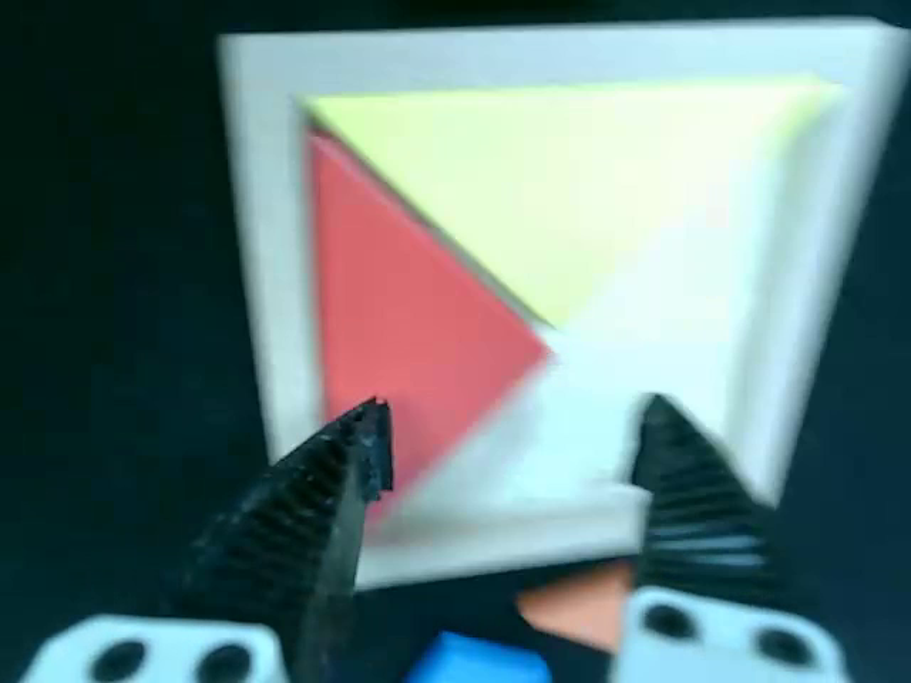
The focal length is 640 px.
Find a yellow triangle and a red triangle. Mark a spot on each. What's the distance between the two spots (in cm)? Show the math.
Yellow triangle: pixel (548, 181), depth ≈ 12.8 cm
Red triangle: pixel (416, 335), depth ≈ 13.6 cm
Offset in the image plane ≈ 4.1 cm
Depth offset = 13.6 − 12.8 = 0.8 cm
Straight-line distance = √(offset in the image plane² + depth offset²) = √(4.1² + 0.8²) = 4.2 cm
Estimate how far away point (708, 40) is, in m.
0.12
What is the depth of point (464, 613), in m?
0.18
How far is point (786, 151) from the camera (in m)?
0.14
